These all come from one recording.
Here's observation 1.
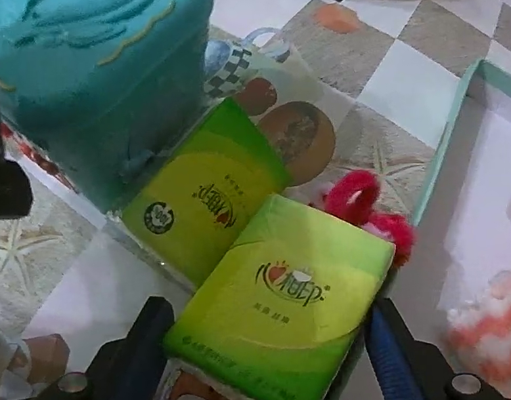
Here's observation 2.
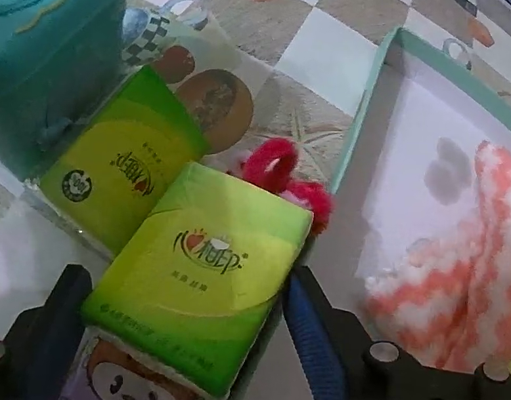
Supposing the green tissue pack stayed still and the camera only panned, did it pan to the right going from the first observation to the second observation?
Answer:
yes
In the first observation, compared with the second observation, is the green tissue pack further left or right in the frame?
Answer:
right
